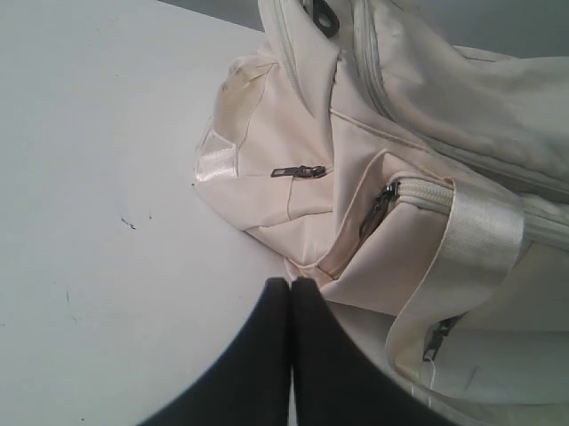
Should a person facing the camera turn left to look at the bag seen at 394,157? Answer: yes
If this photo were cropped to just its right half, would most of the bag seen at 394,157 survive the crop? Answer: yes
